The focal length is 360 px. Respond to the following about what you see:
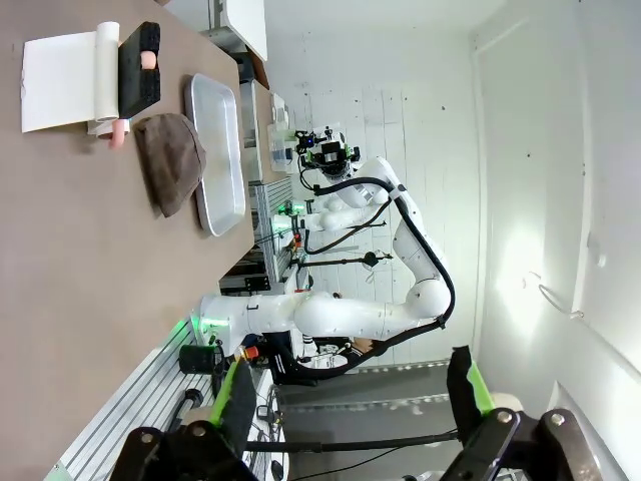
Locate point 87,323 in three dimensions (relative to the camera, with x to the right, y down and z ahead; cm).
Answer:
(-28.2, 9.3, 37.2)

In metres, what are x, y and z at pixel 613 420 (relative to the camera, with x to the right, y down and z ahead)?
(1.691, 1.008, 1.428)

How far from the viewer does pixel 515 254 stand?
9.520ft

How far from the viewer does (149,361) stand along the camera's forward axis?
736 mm

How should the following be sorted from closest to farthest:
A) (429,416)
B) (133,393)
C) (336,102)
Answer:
1. (133,393)
2. (429,416)
3. (336,102)

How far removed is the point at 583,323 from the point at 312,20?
3456mm

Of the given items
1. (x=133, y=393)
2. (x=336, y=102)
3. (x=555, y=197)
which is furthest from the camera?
(x=336, y=102)

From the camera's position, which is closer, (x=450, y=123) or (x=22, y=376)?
(x=22, y=376)

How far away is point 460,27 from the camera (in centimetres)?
300.1

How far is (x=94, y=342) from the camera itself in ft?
1.25

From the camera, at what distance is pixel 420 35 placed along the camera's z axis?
10.610ft

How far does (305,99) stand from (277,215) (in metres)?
1.90

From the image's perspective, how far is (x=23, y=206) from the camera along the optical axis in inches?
10.93

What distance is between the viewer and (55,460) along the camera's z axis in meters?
0.26

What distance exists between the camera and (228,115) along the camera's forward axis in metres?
0.93

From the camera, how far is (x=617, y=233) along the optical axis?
5.010 ft

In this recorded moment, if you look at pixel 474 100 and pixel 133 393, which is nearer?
pixel 133 393

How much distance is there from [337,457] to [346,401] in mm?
871

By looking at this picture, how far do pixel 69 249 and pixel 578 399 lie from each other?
270.0 centimetres

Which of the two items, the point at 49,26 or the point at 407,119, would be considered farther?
the point at 407,119

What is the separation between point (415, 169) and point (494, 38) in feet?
5.09

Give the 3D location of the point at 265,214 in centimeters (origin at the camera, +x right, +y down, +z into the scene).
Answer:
(-31.1, -17.5, 204.1)

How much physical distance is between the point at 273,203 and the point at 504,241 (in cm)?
219.9
